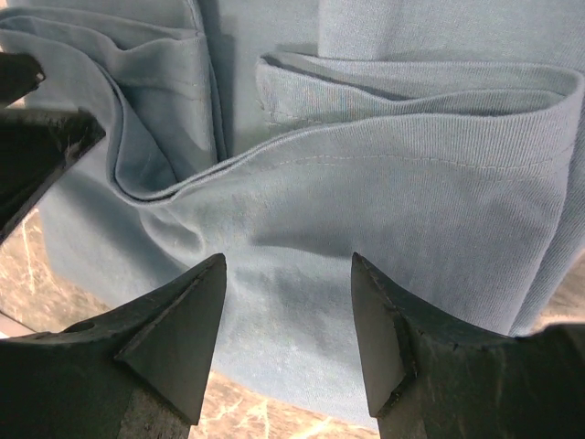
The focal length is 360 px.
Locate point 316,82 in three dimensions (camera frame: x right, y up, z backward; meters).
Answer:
(0.006, 0.048, -0.127)

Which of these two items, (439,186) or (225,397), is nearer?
(439,186)

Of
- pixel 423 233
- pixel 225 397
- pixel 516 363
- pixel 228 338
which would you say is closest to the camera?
pixel 516 363

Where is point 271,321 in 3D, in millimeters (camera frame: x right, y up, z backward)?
(-13, -50, -171)

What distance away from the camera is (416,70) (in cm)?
11.8

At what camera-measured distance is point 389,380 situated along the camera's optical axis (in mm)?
82

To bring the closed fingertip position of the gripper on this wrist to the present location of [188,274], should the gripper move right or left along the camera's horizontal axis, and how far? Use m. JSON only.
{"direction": "left", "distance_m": 0.031}

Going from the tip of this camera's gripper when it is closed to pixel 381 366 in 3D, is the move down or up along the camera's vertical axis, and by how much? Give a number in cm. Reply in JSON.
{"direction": "down", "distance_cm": 1.9}

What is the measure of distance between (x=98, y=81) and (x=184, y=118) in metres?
0.045

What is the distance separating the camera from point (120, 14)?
0.159 metres

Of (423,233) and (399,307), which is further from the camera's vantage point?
(423,233)

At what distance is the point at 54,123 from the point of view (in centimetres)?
12.7

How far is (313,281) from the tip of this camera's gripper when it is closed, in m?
0.020

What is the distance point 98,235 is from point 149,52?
10.7 cm

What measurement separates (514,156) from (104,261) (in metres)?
0.204

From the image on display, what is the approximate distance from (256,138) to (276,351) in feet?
0.330

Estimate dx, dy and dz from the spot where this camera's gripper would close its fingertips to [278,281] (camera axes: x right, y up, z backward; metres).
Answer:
(-0.005, -0.011, -0.020)

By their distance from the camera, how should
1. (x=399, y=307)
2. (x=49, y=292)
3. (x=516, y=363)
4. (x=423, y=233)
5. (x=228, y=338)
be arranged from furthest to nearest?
(x=49, y=292), (x=228, y=338), (x=423, y=233), (x=399, y=307), (x=516, y=363)

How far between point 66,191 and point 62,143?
0.087 m

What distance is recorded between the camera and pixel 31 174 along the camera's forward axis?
0.417ft

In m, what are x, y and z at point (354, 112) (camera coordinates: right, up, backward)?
(0.018, 0.035, -0.121)

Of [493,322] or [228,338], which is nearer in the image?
[493,322]

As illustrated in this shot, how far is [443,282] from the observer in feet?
0.447

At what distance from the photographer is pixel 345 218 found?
14.2cm

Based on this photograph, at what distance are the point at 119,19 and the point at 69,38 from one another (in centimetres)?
3.8

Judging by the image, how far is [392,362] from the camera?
3.15 inches

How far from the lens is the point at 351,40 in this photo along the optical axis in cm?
12.3
